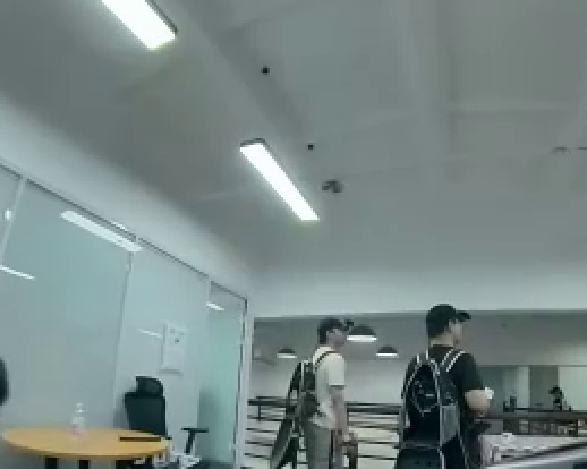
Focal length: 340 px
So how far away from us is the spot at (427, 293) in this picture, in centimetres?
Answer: It's about 390.7 cm away.
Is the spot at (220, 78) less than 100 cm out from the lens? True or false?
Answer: false
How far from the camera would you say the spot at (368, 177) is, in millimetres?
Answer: The camera is 4196 mm from the spot at (368, 177).
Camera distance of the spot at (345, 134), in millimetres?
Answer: The depth is 3666 mm.
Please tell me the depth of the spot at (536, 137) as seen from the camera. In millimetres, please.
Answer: Roughly 3281 mm from the viewpoint.
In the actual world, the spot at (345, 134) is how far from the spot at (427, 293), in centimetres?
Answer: It comes to 201.3 cm.
